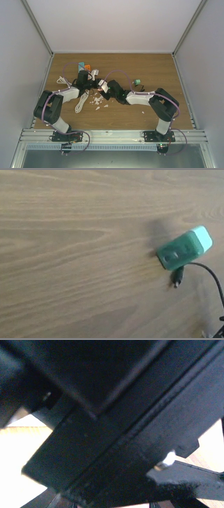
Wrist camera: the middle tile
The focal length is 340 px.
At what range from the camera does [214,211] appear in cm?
49.6

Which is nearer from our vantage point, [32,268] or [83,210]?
[32,268]

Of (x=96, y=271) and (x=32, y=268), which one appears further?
(x=96, y=271)

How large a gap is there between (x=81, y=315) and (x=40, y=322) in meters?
0.035

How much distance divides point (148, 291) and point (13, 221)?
0.138 m

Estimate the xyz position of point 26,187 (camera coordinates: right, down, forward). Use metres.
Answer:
(-0.064, -0.049, 0.258)

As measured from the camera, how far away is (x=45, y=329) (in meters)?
0.215

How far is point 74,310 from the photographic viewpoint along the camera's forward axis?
0.238 m

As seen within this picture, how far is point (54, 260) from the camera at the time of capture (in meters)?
0.247

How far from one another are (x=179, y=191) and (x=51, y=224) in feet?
0.771

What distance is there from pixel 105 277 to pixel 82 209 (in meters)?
0.062

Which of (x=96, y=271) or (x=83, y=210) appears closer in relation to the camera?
(x=96, y=271)

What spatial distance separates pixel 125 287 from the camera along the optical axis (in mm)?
288

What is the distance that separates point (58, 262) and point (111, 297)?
54 mm

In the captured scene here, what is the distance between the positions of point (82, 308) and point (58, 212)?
0.079m

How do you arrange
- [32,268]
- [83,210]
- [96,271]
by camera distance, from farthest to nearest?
1. [83,210]
2. [96,271]
3. [32,268]

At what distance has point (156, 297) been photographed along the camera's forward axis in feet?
1.029

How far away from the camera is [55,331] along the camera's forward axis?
0.220 meters

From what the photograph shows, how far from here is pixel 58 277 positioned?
242 millimetres

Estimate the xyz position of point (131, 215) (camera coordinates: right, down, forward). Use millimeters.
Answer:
(20, -38, 341)

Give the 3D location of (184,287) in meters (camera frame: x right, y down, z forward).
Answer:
(0.076, 0.036, 0.354)

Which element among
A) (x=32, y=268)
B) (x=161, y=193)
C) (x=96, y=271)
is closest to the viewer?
(x=32, y=268)

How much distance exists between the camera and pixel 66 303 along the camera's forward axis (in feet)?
0.777
